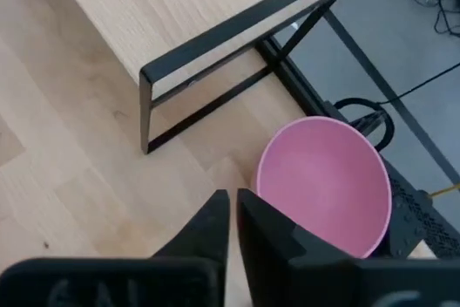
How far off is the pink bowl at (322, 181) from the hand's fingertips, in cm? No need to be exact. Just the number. 28
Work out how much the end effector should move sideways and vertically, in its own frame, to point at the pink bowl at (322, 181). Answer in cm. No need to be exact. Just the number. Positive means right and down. [14, 10]
